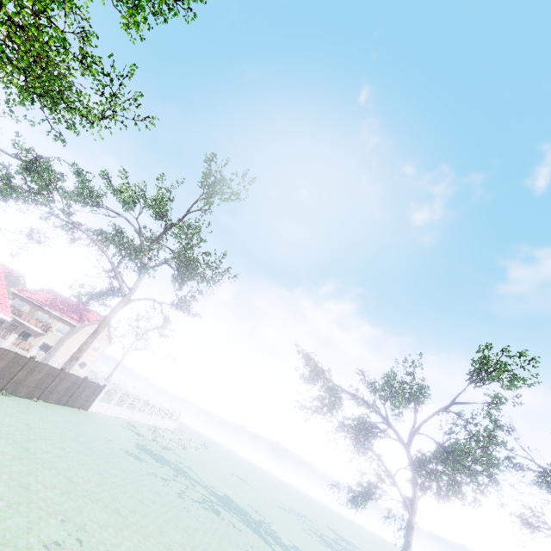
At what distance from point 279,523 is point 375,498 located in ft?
44.7

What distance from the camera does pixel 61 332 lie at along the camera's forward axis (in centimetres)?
4009

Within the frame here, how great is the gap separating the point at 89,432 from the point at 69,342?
88.7 ft

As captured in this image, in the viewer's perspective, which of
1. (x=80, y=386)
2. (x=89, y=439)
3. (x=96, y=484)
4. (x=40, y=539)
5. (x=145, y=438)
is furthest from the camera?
(x=145, y=438)

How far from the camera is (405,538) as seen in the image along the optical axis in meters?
14.3

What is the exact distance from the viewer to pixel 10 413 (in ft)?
49.6

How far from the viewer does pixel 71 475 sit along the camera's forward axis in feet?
39.5

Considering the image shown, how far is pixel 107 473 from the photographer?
563 inches

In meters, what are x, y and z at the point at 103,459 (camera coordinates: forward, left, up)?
(16.06, 10.01, -10.72)

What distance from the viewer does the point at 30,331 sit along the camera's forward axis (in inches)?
1575

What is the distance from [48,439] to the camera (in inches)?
571

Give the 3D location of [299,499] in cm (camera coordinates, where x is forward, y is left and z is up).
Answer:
(5141, -442, -4185)

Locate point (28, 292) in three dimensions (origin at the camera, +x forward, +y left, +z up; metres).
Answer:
(43.81, 39.23, -2.67)

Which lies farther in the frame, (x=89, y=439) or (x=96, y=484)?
(x=89, y=439)

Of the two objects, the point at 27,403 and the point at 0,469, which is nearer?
the point at 0,469

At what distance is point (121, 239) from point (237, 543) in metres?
30.3

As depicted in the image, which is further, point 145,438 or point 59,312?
point 59,312

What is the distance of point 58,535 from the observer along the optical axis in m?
8.09

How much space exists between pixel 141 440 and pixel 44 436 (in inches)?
581

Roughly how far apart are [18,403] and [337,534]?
41.7 meters

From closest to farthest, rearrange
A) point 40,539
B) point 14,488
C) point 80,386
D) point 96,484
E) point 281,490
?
1. point 40,539
2. point 14,488
3. point 96,484
4. point 80,386
5. point 281,490

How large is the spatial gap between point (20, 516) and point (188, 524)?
839cm

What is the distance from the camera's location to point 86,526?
9.20 meters
